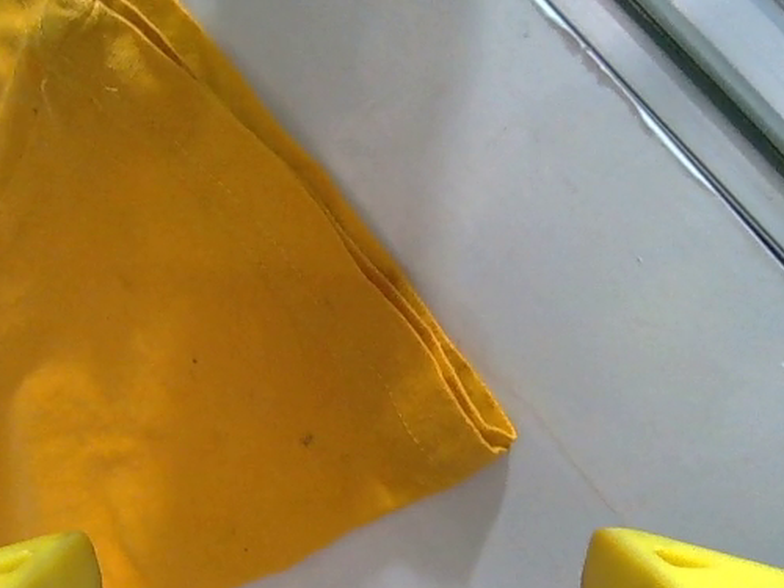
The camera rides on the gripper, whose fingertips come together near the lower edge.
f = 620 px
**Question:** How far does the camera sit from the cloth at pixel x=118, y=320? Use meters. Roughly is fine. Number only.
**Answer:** 0.17

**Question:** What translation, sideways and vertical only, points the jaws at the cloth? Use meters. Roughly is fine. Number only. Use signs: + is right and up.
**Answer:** (-0.06, 0.00)

